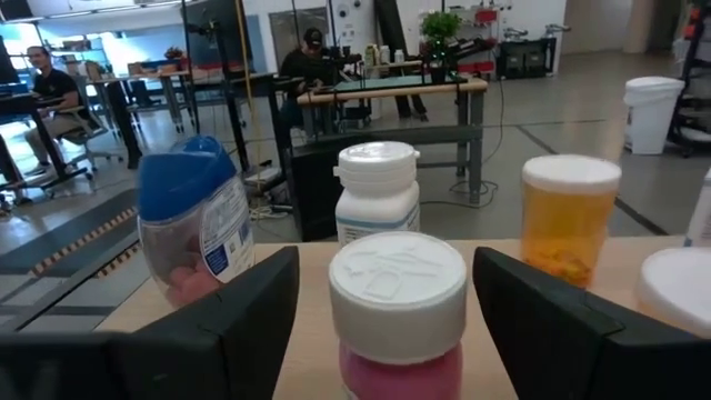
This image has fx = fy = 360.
Prompt: Exchanging the white bottle near [378, 190] with the blue-capped bottle near [196, 227], does the white bottle near [378, 190] travel toward the image's right or left side?
A) left
B) right
Response: A

Prompt: Which half of the photo, right or left, would you crop off to get rid of the blue-capped bottle near [196, 227]?
A) left
B) right
Response: A

Prompt: If a grasp were aimed at the exact centre of this view, on which side of the orange bottle near [569, 217] would the gripper close, right or left?
A) right
B) left
Response: B

Prompt: Which side of the white bottle near [378, 190] is the inner side, facing the orange bottle near [569, 217], in the image, right or left?
A) right
B) left
Response: A

